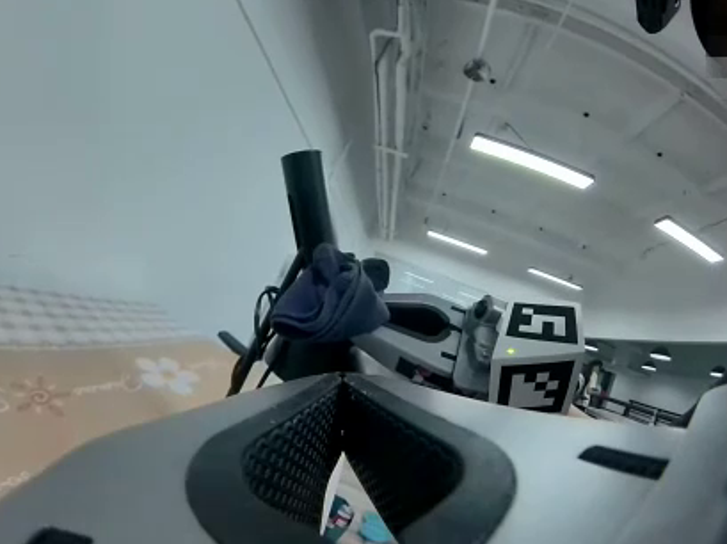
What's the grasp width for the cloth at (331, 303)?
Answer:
7.3 centimeters
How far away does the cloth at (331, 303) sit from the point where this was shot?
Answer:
21.3 centimeters
